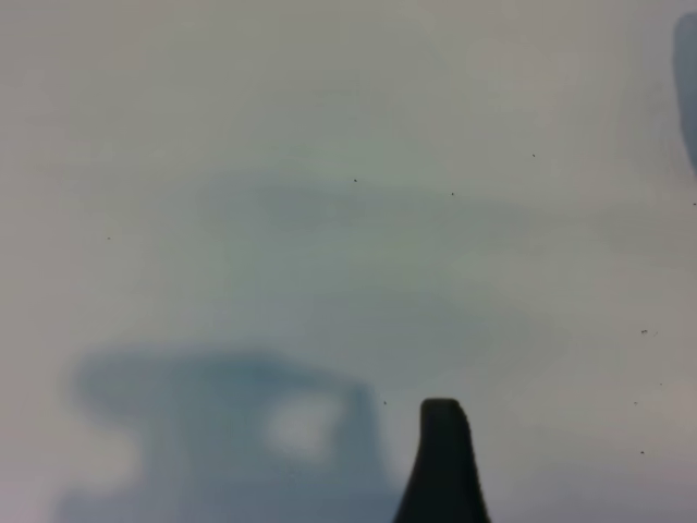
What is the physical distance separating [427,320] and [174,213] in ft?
0.511

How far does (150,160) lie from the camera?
33.4cm

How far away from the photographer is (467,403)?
295 mm

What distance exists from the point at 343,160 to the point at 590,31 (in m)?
0.205

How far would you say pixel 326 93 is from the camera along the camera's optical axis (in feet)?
1.184

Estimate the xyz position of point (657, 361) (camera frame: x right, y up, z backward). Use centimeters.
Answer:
(16.6, -6.3, -31.1)

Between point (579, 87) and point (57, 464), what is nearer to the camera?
point (57, 464)

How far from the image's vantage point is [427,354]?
0.996ft

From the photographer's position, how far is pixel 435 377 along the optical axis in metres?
0.299

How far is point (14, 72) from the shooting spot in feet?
1.147

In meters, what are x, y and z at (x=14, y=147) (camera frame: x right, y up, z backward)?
(-0.199, 0.058, -0.331)

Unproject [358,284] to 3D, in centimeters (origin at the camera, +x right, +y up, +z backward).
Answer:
(0.2, -2.1, -31.5)

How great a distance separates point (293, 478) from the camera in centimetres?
27.7

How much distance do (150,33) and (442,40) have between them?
0.193 meters

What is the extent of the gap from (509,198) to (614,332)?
9.6 centimetres

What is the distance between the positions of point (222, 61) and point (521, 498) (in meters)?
0.308

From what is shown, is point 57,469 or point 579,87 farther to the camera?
point 579,87

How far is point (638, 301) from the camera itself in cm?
32.4

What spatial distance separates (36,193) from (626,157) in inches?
14.02

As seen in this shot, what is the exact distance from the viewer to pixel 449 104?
36.5 cm
